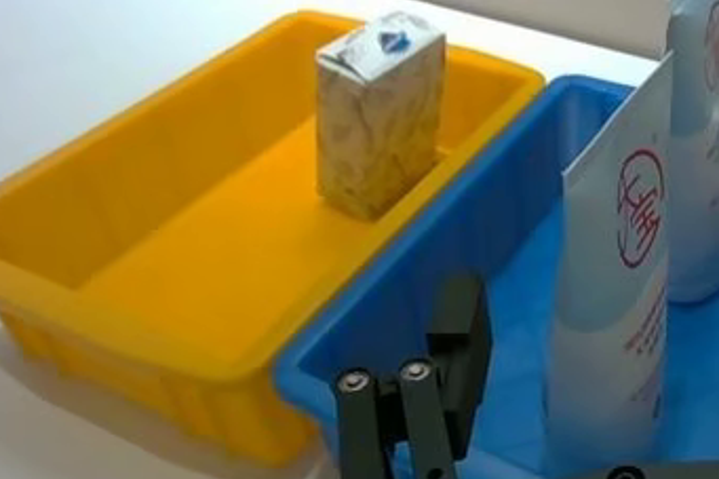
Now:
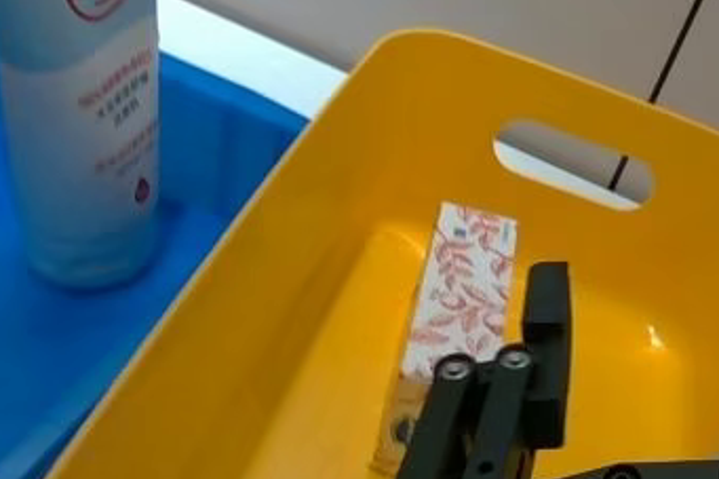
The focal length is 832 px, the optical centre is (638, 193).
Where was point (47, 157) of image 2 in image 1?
[678, 201]
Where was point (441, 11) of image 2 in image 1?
out of view
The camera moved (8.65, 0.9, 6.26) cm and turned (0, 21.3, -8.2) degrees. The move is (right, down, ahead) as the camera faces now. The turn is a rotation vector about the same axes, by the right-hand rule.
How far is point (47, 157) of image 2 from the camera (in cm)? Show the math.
In image 1: (678, 201)
Lens distortion: too large to triangulate
Estimated depth: about 28.1 cm
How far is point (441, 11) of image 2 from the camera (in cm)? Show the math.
In image 1: out of view, so can't triangulate
Estimated depth: about 50.2 cm
